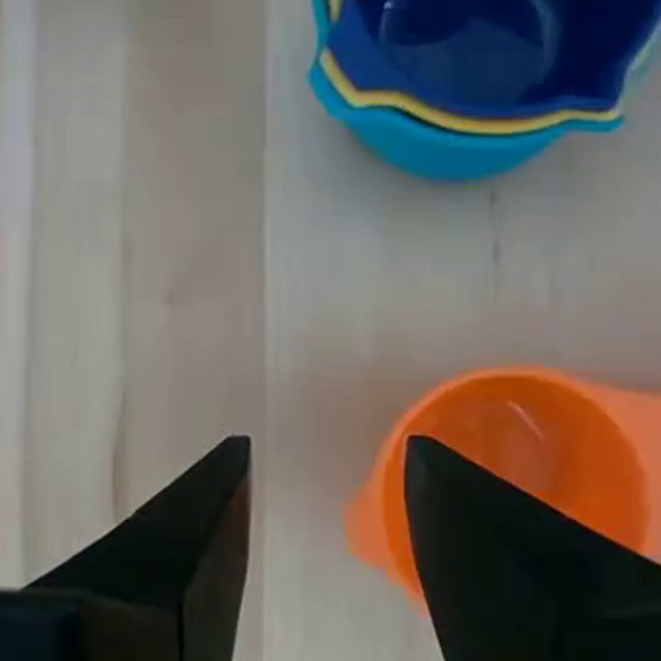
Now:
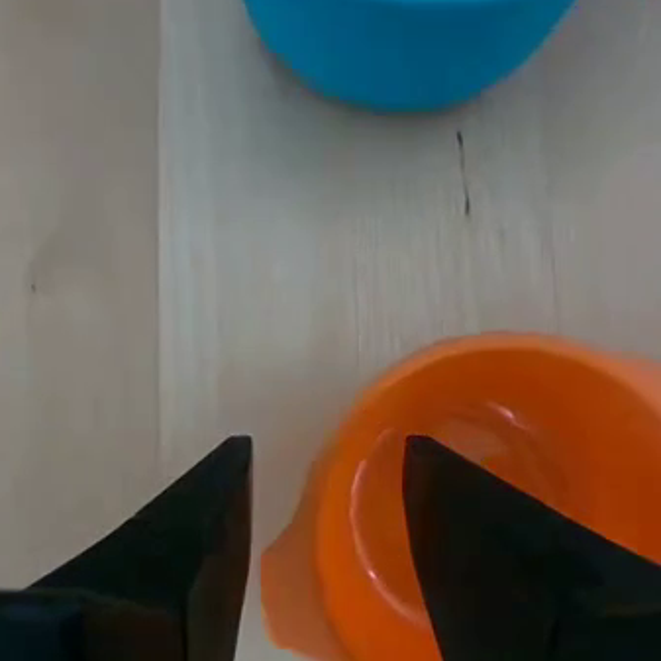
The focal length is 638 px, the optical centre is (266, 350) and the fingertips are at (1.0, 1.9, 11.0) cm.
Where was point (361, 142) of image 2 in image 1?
[418, 201]
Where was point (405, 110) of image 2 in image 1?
[451, 181]
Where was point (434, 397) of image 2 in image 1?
[465, 400]
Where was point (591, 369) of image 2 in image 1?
[573, 393]
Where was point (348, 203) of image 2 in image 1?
[405, 249]
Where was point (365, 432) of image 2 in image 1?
[412, 428]
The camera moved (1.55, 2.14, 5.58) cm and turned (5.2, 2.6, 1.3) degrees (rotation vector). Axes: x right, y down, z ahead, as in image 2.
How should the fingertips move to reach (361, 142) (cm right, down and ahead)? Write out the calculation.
In image 1: (418, 201)
Lens distortion: small
With the camera's turn undone = (418, 201) rotated by (-5.2, -2.6, -1.3) degrees = (383, 259)
Parallax in y = 259 - 142 = 117 px
Pixels from centre = 259 - 350 = -91 px
Depth = (focal length * move down - pixels from centre * move ahead) / parallax = (638 * 2.14 - (-91) * 5.58) / 117 = (1365.32 - (-507.78)) / 117 = 1873.1 / 117 = 16.0 cm
Right of the camera = (x - centre x) * depth / focal length = (361 - 266) * 16.0 / 638 = 2.4 cm
Down from the camera = (y - centre y) * depth / focal length = (142 - 350) * 16.0 / 638 = -5.2 cm
From the fingertips = (right, down, depth) - fingertips = (2.4, -5.2, 16.0) - (1.0, 1.9, 11.0) = (1.4, -7.1, 5.0) cm
Between the fingers? no
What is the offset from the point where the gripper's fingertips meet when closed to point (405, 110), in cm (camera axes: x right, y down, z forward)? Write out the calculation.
In image 1: (451, 181)
Lens distortion: small
With the camera's turn undone = (451, 181) rotated by (-5.2, -2.6, -1.3) degrees = (414, 240)
Parallax in y = 240 - 110 = 130 px
Pixels from centre = 240 - 350 = -110 px
Depth = (focal length * move down - pixels from centre * move ahead) / parallax = (638 * 2.14 - (-110) * 5.58) / 130 = (1365.32 - (-613.8)) / 130 = 1979.12 / 130 = 15.2 cm
Right of the camera = (x - centre x) * depth / focal length = (405 - 266) * 15.2 / 638 = 3.3 cm
Down from the camera = (y - centre y) * depth / focal length = (110 - 350) * 15.2 / 638 = -5.7 cm
From the fingertips = (right, down, depth) - fingertips = (3.3, -5.7, 15.2) - (1.0, 1.9, 11.0) = (2.3, -7.6, 4.2) cm
Between the fingers? no
